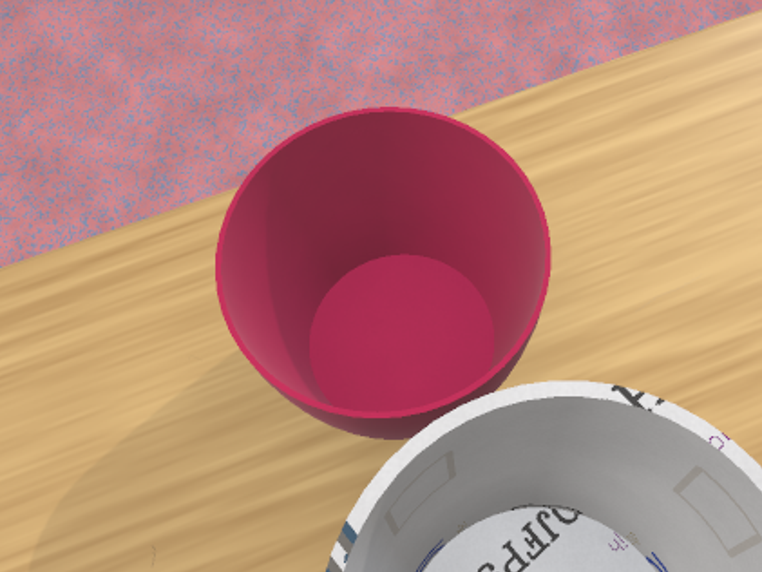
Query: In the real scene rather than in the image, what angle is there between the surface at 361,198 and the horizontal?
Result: 80 deg
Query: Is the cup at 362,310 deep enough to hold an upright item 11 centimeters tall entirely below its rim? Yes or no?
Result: No
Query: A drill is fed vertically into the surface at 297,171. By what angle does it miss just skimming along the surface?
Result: 5 deg
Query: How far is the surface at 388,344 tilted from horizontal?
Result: 0 deg
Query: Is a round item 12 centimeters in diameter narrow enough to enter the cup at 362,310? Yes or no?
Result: No
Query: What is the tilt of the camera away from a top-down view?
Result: 21 deg
